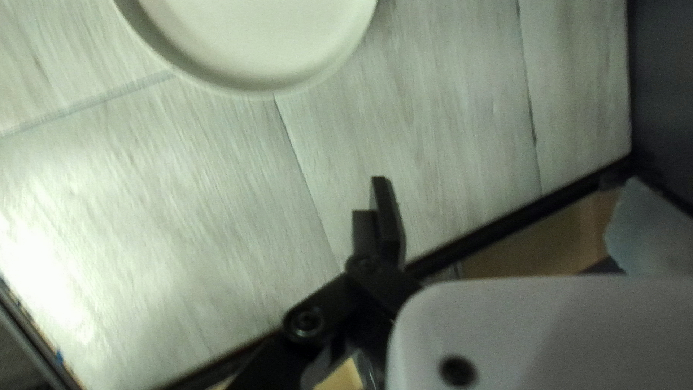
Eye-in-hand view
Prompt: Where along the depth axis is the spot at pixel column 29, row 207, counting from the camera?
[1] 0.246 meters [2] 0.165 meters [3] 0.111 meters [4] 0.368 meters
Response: 4

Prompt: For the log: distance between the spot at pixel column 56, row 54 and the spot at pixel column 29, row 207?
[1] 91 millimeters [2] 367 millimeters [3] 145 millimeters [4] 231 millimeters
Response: 3

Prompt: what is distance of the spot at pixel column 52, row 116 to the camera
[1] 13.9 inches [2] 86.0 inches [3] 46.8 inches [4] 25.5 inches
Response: 1

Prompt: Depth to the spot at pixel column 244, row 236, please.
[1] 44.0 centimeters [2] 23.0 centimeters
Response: 1

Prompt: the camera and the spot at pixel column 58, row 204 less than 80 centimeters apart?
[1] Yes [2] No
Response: 1

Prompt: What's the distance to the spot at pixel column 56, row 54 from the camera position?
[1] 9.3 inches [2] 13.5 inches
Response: 2

